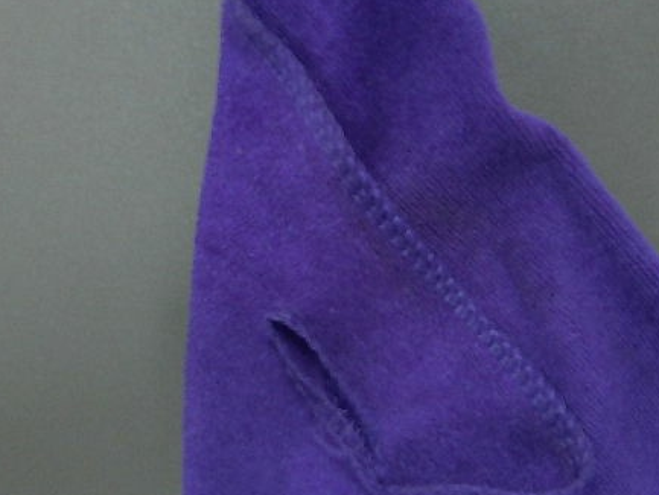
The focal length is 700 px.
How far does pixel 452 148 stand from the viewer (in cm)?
15.6

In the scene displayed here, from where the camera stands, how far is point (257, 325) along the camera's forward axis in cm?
16.3

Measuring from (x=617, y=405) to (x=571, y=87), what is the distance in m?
0.076

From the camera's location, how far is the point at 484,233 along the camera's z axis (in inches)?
6.40

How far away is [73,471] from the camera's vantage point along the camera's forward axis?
0.572 feet

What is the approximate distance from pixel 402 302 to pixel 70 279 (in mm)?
80

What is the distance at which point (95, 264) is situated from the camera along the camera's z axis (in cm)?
17.1

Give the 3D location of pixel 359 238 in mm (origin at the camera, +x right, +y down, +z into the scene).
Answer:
(7, -2, 158)

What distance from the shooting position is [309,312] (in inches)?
6.37

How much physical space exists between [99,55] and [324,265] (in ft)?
0.234

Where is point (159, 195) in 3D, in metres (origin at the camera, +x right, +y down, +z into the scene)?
(-0.040, -0.012, 0.169)

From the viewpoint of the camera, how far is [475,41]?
0.156 metres

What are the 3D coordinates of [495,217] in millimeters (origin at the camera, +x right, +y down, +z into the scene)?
(38, -7, 162)

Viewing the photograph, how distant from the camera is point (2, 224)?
17.1 centimetres

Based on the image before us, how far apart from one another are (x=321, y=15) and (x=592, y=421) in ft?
0.371

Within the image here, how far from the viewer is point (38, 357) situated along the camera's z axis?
173 millimetres

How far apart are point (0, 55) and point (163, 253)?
0.192 ft

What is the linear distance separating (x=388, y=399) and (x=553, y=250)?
0.170 ft
